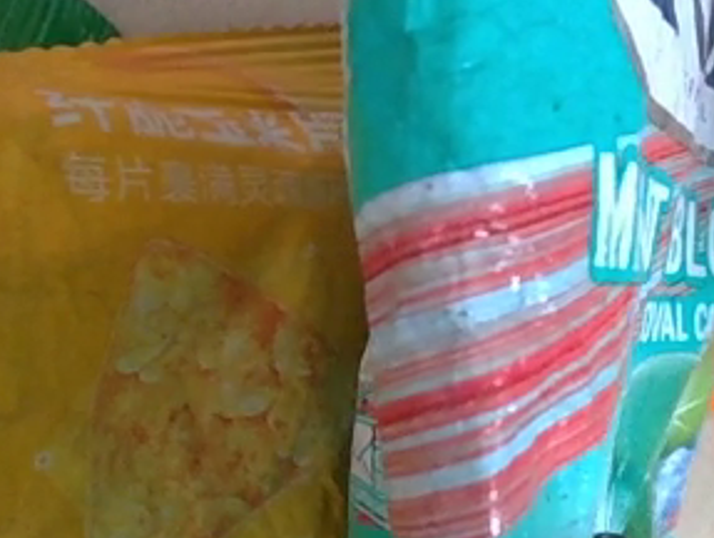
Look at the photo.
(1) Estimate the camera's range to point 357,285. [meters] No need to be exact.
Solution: 0.14
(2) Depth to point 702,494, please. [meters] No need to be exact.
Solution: 0.20
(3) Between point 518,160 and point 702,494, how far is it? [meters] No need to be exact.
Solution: 0.15
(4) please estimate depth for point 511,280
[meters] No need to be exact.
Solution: 0.07
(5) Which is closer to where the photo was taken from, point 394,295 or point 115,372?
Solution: point 394,295
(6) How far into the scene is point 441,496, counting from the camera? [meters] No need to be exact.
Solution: 0.07
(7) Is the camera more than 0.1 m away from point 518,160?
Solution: No.
